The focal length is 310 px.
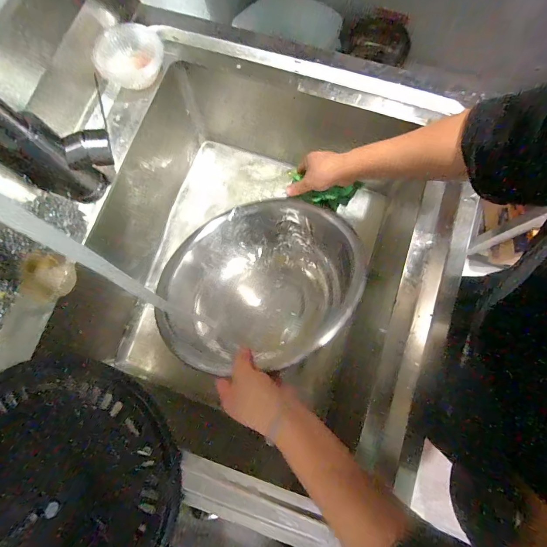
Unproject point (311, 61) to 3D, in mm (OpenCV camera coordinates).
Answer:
(54, -302, 438)

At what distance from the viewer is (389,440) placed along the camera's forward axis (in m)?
0.29

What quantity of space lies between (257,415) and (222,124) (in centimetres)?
51.8

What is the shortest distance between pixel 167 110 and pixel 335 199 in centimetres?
32.6

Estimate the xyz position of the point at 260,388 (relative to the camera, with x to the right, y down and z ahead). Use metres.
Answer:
(-0.013, 0.114, 0.305)

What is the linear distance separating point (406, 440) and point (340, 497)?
8.5 cm

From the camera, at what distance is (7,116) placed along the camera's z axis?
290mm

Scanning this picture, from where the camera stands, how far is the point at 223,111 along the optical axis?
0.55 meters

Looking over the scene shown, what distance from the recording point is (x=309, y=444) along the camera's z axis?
0.28 metres

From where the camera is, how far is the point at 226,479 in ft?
1.13

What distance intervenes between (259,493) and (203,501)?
0.06 meters

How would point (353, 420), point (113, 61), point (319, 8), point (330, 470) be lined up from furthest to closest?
point (319, 8), point (113, 61), point (353, 420), point (330, 470)

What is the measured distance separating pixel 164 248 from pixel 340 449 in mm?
482

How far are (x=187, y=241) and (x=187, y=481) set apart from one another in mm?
329

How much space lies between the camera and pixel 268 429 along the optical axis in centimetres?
28.7

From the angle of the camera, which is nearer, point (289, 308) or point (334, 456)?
point (334, 456)

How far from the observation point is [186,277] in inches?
19.37

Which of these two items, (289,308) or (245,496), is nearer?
(245,496)

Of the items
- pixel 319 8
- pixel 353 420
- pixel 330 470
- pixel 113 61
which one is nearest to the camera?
pixel 330 470

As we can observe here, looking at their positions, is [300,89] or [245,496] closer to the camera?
[245,496]

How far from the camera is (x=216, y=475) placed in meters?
0.35

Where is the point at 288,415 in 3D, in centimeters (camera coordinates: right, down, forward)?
(1.5, 13.5, 29.2)

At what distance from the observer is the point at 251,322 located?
0.48 meters
